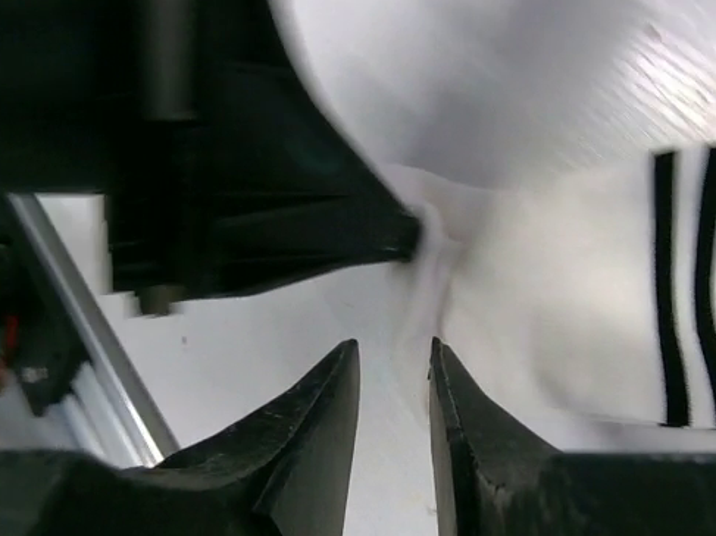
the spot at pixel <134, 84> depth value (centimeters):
12.8
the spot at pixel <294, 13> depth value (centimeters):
26.2
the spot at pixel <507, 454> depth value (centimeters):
7.7
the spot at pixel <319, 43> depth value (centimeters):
25.2
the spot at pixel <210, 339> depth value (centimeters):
29.6
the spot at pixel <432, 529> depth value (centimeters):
21.6
